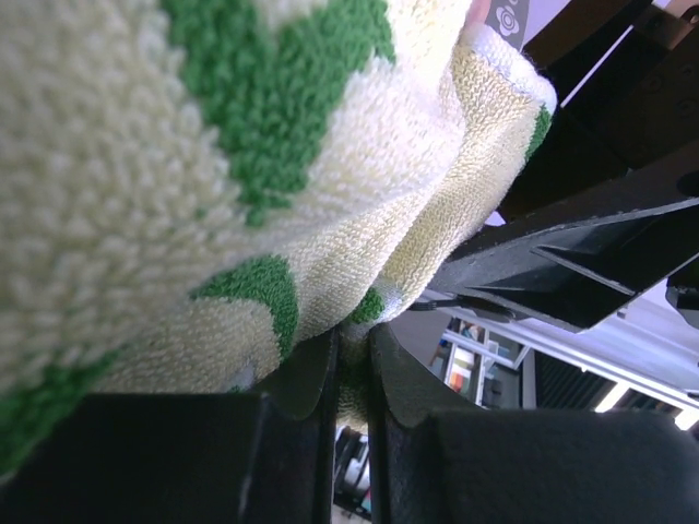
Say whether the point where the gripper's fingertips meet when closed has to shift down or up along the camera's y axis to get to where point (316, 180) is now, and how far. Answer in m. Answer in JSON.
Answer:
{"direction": "up", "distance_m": 0.036}

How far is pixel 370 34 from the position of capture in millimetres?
69

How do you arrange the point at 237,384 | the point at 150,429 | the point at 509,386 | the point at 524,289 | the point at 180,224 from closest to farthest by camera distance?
the point at 150,429 → the point at 180,224 → the point at 237,384 → the point at 524,289 → the point at 509,386

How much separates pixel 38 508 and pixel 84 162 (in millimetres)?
35

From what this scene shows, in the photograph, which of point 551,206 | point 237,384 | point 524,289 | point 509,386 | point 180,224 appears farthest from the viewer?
point 509,386

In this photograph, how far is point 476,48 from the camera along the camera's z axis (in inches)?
4.19

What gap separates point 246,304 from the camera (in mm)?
93

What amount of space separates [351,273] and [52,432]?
0.09 m

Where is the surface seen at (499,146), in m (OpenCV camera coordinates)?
(0.041, -0.034, 0.122)

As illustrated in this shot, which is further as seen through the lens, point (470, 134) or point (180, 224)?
point (470, 134)

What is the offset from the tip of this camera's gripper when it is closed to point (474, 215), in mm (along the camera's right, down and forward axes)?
(37, -36, -18)

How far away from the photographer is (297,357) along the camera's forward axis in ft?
0.33

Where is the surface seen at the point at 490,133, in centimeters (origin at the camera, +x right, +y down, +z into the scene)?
(3.7, -3.6, 11.6)

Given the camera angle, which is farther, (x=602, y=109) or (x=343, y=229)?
(x=602, y=109)

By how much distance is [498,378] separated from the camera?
3082 mm

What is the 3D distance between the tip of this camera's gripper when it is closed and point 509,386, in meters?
3.21

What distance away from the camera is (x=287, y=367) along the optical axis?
0.309ft

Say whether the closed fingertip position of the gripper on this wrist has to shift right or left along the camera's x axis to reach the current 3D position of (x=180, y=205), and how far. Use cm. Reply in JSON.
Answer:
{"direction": "left", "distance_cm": 2.4}

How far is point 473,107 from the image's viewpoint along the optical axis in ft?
0.37

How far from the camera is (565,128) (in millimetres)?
174

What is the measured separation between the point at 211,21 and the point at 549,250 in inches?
4.69

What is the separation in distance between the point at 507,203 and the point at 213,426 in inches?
7.26

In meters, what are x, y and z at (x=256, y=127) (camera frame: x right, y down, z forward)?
(-0.014, -0.020, 0.060)

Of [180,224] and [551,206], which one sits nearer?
[180,224]

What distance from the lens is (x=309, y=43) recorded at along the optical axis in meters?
0.06

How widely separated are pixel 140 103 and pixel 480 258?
0.10 metres
